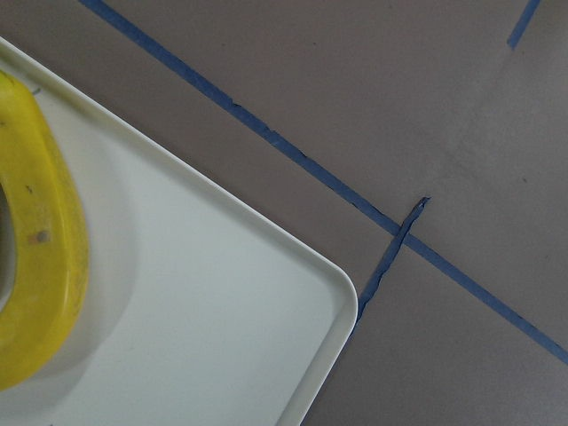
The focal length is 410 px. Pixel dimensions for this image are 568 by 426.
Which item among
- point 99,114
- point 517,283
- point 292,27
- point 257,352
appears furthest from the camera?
point 517,283

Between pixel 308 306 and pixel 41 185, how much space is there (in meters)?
0.191

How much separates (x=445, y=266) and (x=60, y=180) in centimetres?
28.9

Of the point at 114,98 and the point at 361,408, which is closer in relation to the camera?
the point at 114,98

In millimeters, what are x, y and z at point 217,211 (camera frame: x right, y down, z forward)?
(-47, -3, 290)

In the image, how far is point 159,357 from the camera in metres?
0.275

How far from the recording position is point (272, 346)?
0.296m

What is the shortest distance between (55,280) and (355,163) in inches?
8.67

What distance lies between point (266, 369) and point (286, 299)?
51 millimetres

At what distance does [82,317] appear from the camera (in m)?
0.264

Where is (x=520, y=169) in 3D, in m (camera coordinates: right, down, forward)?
(0.212, -0.042, 0.369)

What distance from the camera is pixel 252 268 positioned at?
11.62 inches

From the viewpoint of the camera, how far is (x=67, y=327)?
236 mm

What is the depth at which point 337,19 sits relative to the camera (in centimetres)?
32.6

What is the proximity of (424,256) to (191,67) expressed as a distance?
232 mm

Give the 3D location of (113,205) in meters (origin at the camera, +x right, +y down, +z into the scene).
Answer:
(-0.113, -0.007, 0.272)

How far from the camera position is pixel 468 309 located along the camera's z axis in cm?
34.7

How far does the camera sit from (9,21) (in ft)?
0.860

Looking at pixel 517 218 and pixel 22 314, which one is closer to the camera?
pixel 22 314

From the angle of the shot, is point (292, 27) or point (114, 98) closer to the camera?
point (114, 98)

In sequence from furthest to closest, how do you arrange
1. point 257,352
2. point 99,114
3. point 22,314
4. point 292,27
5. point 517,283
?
point 517,283
point 292,27
point 257,352
point 99,114
point 22,314

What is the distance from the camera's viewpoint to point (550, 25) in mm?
388

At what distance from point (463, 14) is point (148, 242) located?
0.326 metres
